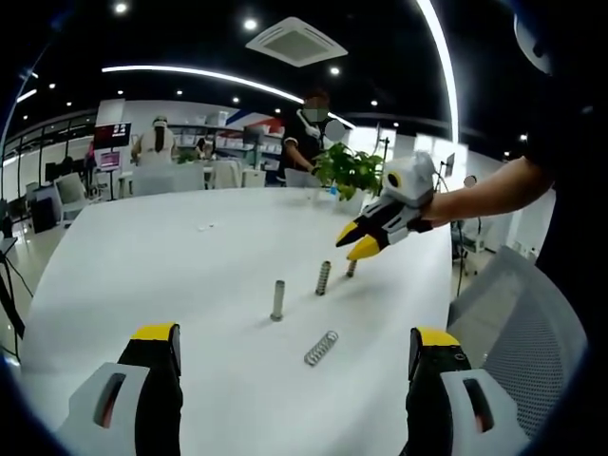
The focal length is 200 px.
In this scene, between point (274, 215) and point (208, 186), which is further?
point (208, 186)

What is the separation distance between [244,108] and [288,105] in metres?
1.207

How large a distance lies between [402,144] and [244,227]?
5221 mm

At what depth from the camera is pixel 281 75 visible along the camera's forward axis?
128.33 inches

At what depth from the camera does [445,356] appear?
0.060 meters

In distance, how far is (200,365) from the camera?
15.6 cm

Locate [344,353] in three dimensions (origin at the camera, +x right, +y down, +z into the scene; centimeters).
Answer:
(5.2, 14.1, 20.2)

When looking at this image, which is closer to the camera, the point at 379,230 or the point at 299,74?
the point at 379,230

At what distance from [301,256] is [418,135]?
5275 millimetres

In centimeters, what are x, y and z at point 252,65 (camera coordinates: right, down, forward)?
(-94.7, -333.5, 282.0)

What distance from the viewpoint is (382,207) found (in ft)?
1.008

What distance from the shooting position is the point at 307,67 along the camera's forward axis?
9.673 feet

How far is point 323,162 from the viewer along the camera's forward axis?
0.927 metres

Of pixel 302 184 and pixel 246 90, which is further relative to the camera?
pixel 246 90

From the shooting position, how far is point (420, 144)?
4007mm

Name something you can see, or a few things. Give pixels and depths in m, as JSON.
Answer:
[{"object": "potted plant", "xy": [350, 170], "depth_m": 0.862}]

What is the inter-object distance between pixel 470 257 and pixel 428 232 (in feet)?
12.369

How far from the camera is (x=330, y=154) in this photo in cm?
90.1
